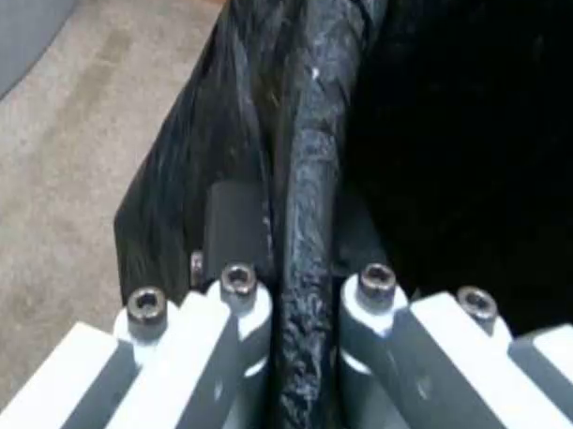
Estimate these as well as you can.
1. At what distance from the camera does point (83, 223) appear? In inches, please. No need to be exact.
About 22 in.
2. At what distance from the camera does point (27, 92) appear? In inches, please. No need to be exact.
About 26 in.
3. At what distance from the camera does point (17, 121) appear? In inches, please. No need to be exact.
About 25 in.
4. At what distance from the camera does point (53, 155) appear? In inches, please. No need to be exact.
About 24 in.
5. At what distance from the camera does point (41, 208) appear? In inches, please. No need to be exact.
About 22 in.
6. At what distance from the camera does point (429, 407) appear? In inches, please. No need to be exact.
About 3 in.
